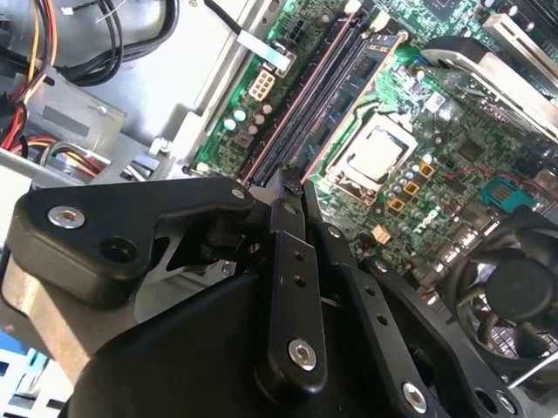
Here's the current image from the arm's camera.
In terms of distance from the camera, does the spot at pixel 406,131 exceed the spot at pixel 165,344?
=> yes
Estimate how far the spot at pixel 506,269 lies from the spot at pixel 491,310 in the physical scene. [millimeters] Roughly is fine.
=> 31 mm
Quick one: depth of the spot at pixel 250,23? [millimeters] Roughly is fine.
=> 239 mm
How far is the spot at pixel 506,269 from me, looking through this camera? [millimeters] Roughly is fine.
=> 238 mm
How much distance separates the camera from the spot at pixel 56,58? [millimeters] Roughly is fine.
=> 242 mm
